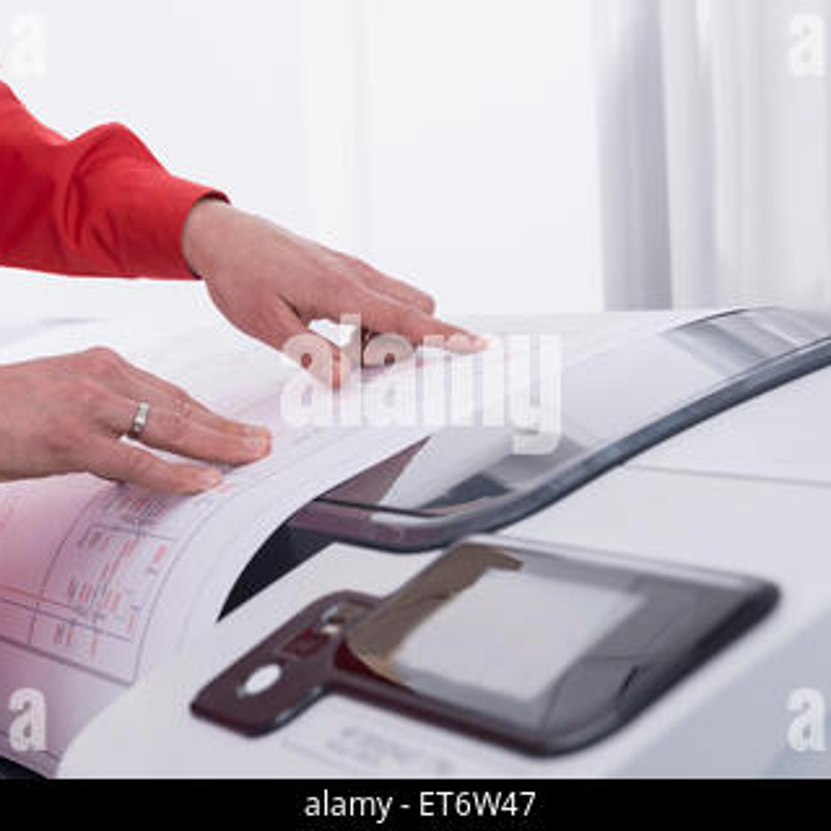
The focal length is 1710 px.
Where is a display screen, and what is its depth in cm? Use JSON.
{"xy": [510, 634], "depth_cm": 65.8}
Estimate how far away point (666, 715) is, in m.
0.602
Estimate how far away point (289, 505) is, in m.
0.806
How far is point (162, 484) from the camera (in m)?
0.836
